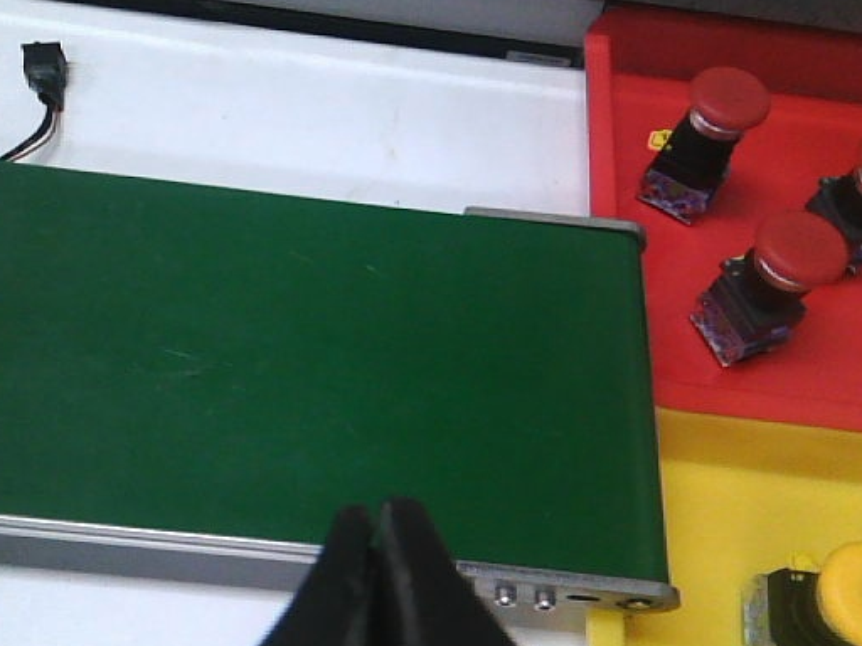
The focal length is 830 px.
the red button at column 729, row 96 → the red tray at column 846, row 374 length:
0.145 m.
width of the red button at column 729, row 96 in scene:
0.035 m.
the red button at column 729, row 96 depth from viewpoint:
0.384 m.
